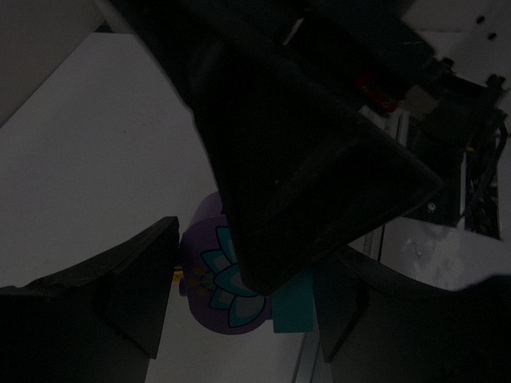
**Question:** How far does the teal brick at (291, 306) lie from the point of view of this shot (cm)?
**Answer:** It's roughly 13.9 cm from the lens.

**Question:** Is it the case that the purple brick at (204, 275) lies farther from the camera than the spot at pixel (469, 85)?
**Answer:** nope

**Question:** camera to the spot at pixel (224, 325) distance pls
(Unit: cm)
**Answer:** 14.2 cm.

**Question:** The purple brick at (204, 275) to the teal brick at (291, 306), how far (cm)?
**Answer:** I'd say 4.1 cm.

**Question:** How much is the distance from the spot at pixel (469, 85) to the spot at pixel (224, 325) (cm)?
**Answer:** Somewhere around 32.1 cm.

